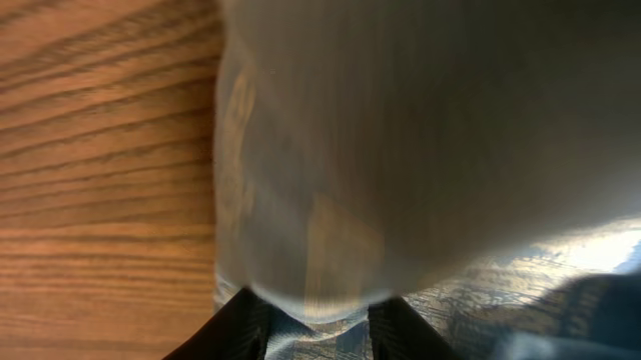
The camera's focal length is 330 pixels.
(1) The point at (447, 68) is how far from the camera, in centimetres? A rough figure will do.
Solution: 8 centimetres
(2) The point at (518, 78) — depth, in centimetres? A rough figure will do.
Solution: 8 centimetres
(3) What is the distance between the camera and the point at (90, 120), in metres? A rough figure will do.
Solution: 0.10 metres
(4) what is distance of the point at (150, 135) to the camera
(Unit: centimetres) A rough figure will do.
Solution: 10 centimetres
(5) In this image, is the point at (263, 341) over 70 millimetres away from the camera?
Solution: yes
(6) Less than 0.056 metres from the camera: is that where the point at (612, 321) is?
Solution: no
